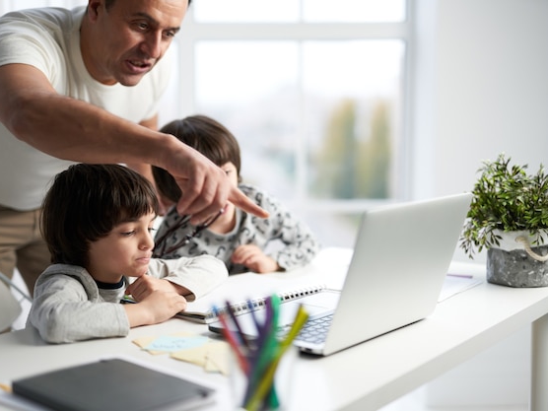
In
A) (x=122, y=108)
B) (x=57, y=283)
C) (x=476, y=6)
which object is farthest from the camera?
(x=476, y=6)

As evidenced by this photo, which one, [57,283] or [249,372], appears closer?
[249,372]

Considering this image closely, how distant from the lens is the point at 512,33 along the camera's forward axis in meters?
2.78

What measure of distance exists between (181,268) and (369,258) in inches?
23.6

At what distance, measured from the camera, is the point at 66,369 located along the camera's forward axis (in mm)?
947

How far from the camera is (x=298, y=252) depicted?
1854mm

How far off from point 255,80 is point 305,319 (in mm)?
2490

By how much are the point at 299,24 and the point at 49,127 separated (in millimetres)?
1966

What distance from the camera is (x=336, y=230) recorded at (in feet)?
10.5

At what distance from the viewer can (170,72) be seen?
7.10ft

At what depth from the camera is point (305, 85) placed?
3.15 metres

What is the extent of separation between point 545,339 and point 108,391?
1.11m

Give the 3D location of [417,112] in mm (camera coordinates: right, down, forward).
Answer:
(614, -397, 3062)

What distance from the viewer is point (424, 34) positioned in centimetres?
294

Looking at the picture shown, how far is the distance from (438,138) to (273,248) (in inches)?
32.1

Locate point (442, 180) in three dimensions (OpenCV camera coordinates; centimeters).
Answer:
(66, -10, 281)

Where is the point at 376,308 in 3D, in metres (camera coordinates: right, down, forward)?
(0.16, 0.16, 1.14)

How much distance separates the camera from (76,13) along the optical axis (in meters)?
1.87

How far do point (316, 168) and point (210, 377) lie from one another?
231cm

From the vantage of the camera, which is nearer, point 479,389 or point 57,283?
point 57,283

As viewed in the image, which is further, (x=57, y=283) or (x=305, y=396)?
(x=57, y=283)

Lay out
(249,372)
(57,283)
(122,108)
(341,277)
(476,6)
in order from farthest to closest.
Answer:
(476,6) > (122,108) > (341,277) > (57,283) > (249,372)

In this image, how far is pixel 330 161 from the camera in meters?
3.24
